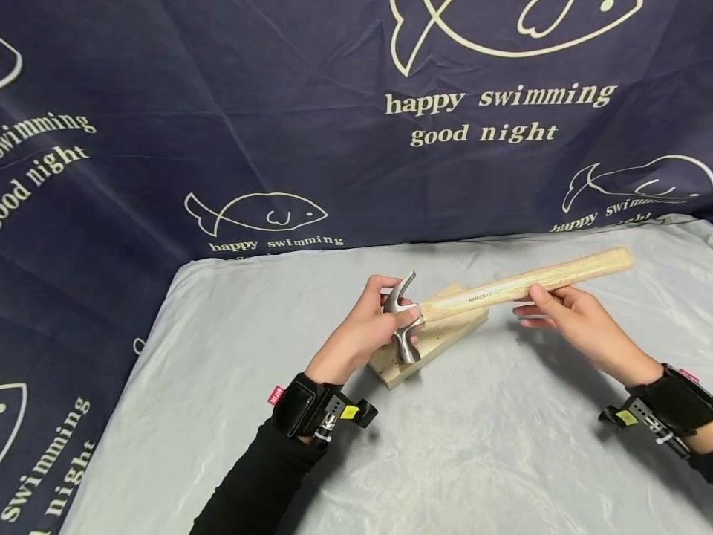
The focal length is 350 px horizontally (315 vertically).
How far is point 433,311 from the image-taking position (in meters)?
0.447

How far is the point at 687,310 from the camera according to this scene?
48.4 centimetres

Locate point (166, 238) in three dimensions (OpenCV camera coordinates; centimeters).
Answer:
(-34.5, -5.9, 69.6)

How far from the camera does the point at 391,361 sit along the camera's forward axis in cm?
49.5

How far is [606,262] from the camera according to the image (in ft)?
1.332

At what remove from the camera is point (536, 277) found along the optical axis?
42.1 cm

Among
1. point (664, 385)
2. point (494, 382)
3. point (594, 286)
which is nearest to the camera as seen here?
point (664, 385)

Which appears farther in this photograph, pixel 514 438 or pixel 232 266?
pixel 232 266

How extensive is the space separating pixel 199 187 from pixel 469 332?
49.0cm

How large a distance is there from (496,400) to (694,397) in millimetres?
229

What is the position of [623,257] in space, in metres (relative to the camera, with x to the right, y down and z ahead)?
(0.342, -0.014, 0.401)

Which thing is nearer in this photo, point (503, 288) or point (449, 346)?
point (503, 288)

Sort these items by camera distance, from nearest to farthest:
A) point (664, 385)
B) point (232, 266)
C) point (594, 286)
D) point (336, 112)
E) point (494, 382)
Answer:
1. point (664, 385)
2. point (336, 112)
3. point (494, 382)
4. point (594, 286)
5. point (232, 266)

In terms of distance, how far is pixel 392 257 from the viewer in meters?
0.680

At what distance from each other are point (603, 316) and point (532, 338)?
158 millimetres

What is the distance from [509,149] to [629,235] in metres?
0.374

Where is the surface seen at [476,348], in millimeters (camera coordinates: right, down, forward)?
(190, 142, 528)

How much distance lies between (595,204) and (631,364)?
0.366m

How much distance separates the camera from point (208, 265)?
73.7 centimetres

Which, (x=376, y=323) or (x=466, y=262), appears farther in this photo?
(x=466, y=262)

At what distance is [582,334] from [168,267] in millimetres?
710

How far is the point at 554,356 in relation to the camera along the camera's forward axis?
1.597 ft

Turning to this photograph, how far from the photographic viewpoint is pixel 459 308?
0.438 m
